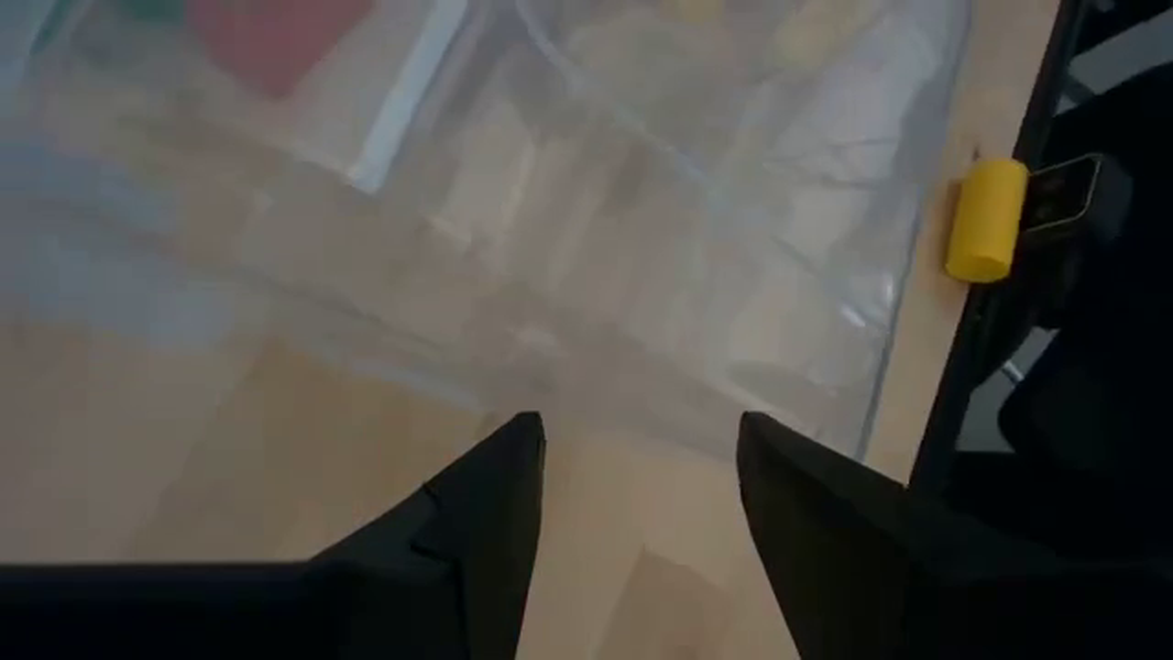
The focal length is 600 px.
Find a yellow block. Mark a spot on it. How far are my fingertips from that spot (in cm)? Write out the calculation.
Where the fingertips would meet: at (646, 439), depth ≈ 11.0 cm
Yellow block: at (983, 237), depth ≈ 31.5 cm
Ahead = object depth - fingertip depth = 31.5 - 11.0 = 20.5 cm
Right of the fingertips ≈ 20.0 cm
Down from the fingertips ≈ -7.2 cm
Distance = sqrt(ahead^2 + right^2 + down^2) = sqrt(20.5^2 + 20.0^2 + (-7.2)^2) = 29.5 cm
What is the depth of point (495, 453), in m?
0.085
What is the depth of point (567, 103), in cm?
27.7
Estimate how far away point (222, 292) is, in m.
0.221
